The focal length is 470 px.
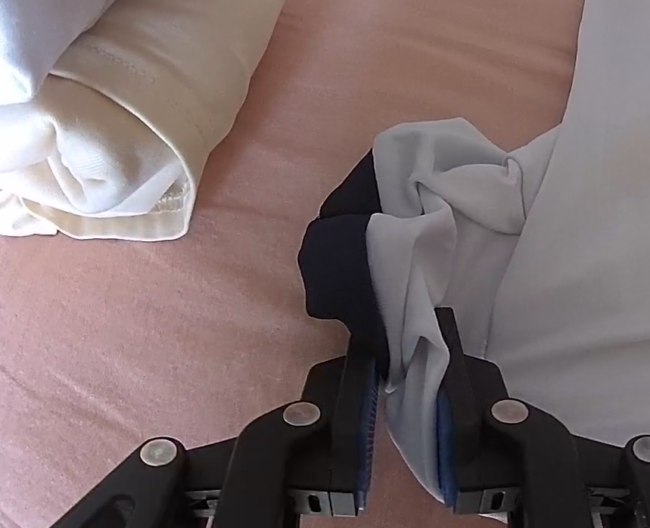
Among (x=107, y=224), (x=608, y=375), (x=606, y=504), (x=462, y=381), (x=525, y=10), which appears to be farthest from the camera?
(x=525, y=10)

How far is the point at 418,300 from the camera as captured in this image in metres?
0.101

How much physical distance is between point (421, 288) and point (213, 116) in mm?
78

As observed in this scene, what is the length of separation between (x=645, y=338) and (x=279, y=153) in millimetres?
135

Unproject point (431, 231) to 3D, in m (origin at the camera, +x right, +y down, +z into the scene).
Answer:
(0.026, -0.008, 0.111)

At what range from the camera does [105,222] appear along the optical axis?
0.488 ft

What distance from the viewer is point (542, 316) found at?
12.5cm

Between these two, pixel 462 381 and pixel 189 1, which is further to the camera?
pixel 189 1

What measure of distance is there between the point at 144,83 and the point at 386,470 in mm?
118

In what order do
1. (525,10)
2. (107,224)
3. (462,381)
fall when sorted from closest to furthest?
(462,381)
(107,224)
(525,10)

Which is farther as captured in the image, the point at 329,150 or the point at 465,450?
the point at 329,150

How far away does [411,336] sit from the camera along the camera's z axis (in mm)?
96

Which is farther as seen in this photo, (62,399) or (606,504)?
(62,399)

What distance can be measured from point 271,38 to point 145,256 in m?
0.103

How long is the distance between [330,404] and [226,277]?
69 millimetres

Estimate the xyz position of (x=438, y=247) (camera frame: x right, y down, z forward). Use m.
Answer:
(0.028, -0.004, 0.114)

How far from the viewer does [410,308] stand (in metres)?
0.100

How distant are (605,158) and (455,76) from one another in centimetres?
6.6

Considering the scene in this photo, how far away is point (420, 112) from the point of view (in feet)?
0.519

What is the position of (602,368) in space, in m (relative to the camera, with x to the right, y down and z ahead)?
(0.079, 0.033, 0.117)

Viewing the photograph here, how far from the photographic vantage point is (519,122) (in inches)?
6.03

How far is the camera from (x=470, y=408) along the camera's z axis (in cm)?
7.6

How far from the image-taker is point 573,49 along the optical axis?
0.166m
